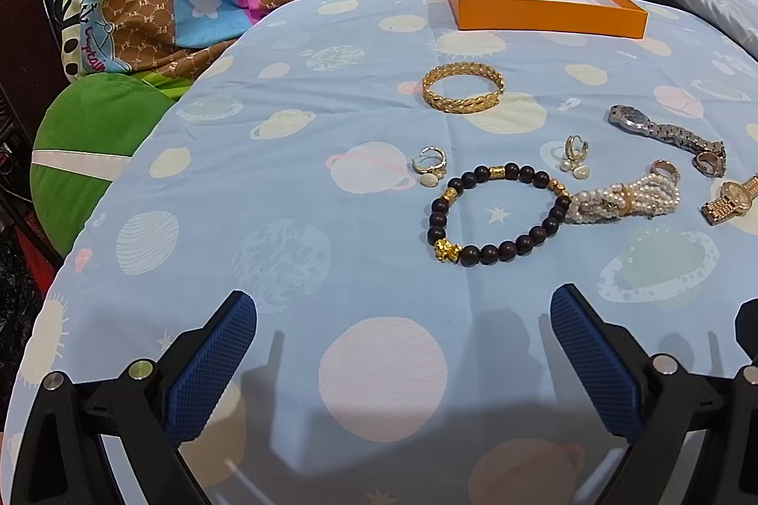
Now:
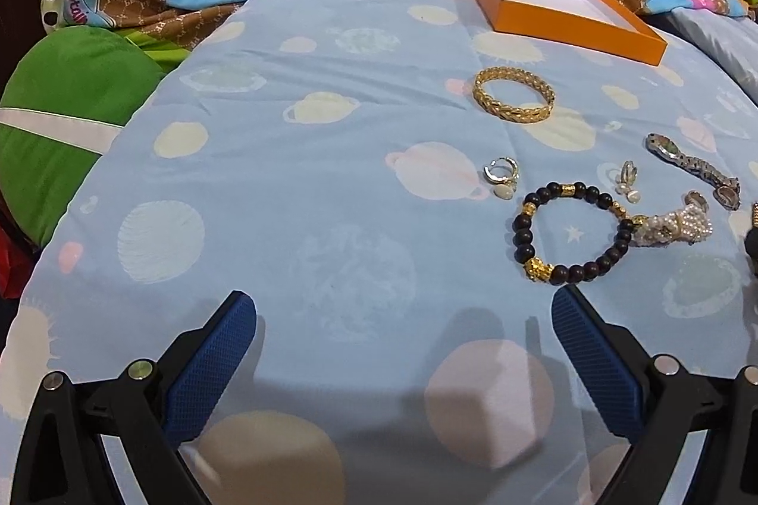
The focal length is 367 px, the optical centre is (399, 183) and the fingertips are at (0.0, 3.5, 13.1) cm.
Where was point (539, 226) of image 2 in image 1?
[461, 209]
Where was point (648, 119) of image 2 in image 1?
[614, 93]
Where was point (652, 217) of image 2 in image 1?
[591, 191]
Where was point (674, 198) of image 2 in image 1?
[636, 171]
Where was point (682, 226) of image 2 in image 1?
[632, 198]
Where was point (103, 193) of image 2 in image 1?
[110, 210]
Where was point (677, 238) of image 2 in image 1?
[631, 212]
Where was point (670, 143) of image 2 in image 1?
[637, 113]
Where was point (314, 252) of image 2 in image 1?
[253, 243]
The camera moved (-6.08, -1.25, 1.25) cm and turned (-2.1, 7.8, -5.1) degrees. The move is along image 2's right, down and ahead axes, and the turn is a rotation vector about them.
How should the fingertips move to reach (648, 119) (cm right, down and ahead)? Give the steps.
Match in image 1: (614, 93)
Lens distortion: too large to triangulate
Depth ≈ 23.4 cm
Right of the camera ≈ 19.3 cm
Down from the camera ≈ -5.0 cm
From the fingertips = (right, down, depth) − fingertips = (19.3, -5.0, 23.4) − (0.0, 3.5, 13.1) = (19.3, -8.5, 10.3) cm
Would the fingertips close on that exact spot? no
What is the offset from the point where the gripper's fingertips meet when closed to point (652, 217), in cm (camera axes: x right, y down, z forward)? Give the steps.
Match in image 1: (591, 191)
Lens distortion: too large to triangulate
Depth ≈ 15.3 cm
Right of the camera ≈ 12.8 cm
Down from the camera ≈ 1.7 cm
From the fingertips = (right, down, depth) − fingertips = (12.8, 1.7, 15.3) − (0.0, 3.5, 13.1) = (12.8, -1.8, 2.2) cm
Would the fingertips close on that exact spot? no
